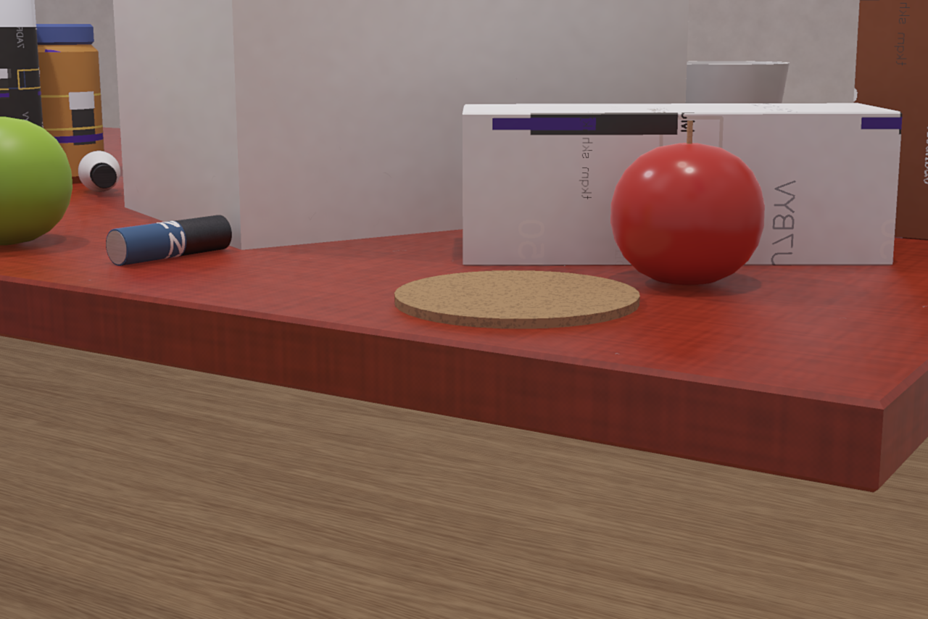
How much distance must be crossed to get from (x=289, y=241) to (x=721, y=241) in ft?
0.816

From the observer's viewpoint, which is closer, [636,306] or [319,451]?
[636,306]

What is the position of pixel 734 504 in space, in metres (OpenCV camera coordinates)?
(0.581, 0.418, 2.838)

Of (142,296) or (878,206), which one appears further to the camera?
(878,206)

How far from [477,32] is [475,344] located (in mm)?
308

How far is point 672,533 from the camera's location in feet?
8.782

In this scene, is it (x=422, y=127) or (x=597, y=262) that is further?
(x=422, y=127)

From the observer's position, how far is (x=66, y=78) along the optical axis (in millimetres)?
969

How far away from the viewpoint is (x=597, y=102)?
2.611ft

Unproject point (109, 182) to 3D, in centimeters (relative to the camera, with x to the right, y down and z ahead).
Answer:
(-24.4, -8.7, 90.8)

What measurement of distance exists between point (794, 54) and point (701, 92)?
3227 mm

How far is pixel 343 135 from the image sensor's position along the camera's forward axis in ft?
2.335

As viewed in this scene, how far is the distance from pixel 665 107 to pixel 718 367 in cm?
24.6

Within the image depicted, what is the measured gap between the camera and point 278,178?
2.286 ft

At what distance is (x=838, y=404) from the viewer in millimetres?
415

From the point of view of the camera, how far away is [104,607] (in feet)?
7.675

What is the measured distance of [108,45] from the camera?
4.431 metres
